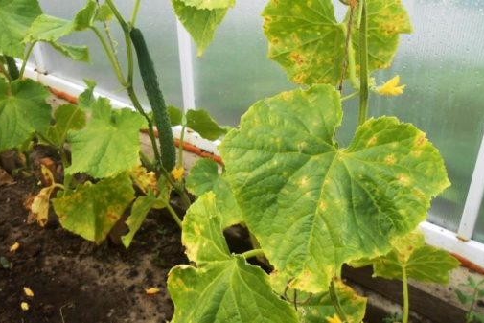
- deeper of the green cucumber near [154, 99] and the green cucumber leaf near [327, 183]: green cucumber
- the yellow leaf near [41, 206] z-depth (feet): 4
